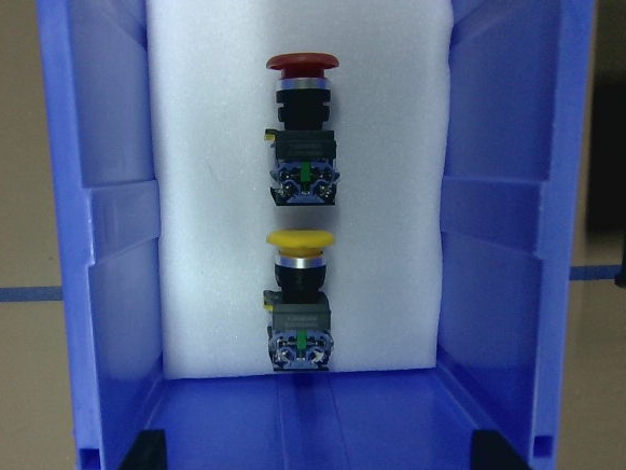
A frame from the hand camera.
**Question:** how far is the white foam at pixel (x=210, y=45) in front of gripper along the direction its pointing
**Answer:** 5.5 inches

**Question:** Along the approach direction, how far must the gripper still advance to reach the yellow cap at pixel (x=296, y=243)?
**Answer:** 4.4 inches

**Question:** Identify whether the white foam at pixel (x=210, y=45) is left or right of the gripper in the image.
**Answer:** Left

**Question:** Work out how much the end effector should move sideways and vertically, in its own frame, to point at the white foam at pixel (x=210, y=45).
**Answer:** 2.2 inches to the left, then 6.4 inches up

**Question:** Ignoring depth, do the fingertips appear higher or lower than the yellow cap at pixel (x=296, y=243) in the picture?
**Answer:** Lower

